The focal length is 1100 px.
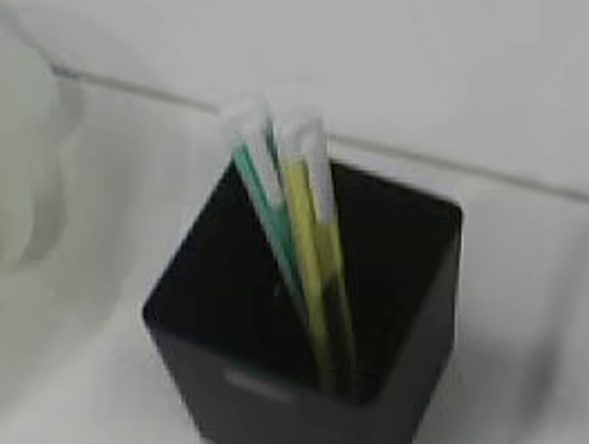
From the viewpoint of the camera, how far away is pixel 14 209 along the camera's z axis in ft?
1.37

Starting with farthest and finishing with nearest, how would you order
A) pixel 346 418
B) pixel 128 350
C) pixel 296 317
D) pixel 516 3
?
1. pixel 516 3
2. pixel 128 350
3. pixel 296 317
4. pixel 346 418

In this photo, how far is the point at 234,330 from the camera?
0.37 m

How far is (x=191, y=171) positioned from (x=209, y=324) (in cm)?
13.3

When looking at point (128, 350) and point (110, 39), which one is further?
point (110, 39)

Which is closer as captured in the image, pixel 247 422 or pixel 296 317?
pixel 247 422

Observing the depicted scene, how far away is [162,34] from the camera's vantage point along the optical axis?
1.689 ft

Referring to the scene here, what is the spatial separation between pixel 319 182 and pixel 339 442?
80mm

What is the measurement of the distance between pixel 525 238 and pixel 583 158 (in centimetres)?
4.7

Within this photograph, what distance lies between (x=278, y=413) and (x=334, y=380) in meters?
0.06

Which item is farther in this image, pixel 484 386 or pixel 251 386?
pixel 484 386

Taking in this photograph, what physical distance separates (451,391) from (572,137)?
0.13 m

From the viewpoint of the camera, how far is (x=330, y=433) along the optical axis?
1.075 ft

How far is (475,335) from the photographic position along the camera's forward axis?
416 mm

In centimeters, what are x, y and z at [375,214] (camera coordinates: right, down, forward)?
(2.5, -0.2, 34.2)

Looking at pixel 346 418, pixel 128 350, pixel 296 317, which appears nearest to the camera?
pixel 346 418

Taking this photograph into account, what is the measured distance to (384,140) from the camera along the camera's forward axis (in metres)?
0.47

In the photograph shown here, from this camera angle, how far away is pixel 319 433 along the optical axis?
333 mm

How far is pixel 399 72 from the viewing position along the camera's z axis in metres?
0.49

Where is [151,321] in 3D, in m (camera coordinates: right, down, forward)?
(-0.041, 0.029, 0.318)

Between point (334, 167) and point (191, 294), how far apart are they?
59 mm

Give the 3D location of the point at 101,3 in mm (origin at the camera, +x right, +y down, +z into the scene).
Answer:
(-89, -101, 529)

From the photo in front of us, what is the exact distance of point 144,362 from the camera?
16.74 inches
